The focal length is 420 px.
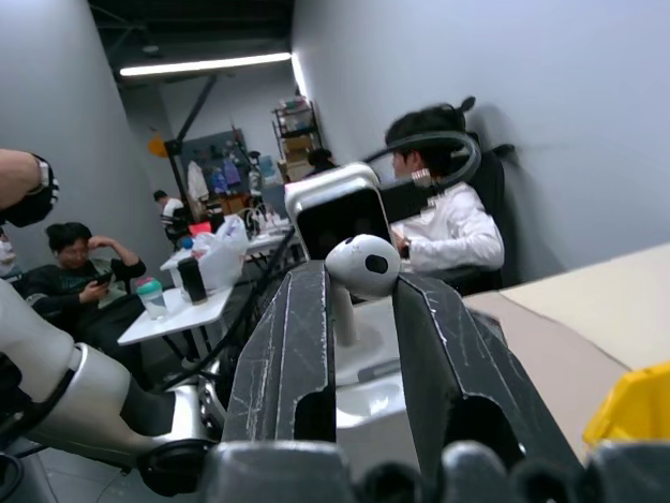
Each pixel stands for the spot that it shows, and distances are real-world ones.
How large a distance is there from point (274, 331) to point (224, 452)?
0.023m

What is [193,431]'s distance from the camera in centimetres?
30.2

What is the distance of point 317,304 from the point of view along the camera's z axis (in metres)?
0.075

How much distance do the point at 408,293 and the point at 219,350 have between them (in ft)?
0.846

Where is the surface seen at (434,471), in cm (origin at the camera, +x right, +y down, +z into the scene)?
(1.6, 3.5, 6.7)

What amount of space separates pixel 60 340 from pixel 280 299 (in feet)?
0.840

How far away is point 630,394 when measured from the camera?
31.9 centimetres

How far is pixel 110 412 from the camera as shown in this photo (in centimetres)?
27.8

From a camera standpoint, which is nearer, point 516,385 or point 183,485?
point 516,385

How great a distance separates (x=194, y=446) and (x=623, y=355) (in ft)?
1.554

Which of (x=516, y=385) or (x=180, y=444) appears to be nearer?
(x=516, y=385)

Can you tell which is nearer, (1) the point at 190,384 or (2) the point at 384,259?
(2) the point at 384,259

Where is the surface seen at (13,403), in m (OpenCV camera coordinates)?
(-0.184, 0.087, 0.237)

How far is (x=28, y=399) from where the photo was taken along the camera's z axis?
0.242m

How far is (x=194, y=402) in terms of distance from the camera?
319 mm

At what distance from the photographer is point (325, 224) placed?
19.2cm

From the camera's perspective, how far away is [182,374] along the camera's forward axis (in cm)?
33.5

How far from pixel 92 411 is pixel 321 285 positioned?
260mm

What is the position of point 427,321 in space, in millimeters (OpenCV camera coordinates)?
(16, 12, 72)

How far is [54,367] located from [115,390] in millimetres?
44

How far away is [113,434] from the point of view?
278mm

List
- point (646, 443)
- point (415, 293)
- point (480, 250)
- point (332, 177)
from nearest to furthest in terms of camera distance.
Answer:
point (646, 443), point (415, 293), point (332, 177), point (480, 250)

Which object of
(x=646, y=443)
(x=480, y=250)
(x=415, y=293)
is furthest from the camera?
(x=480, y=250)
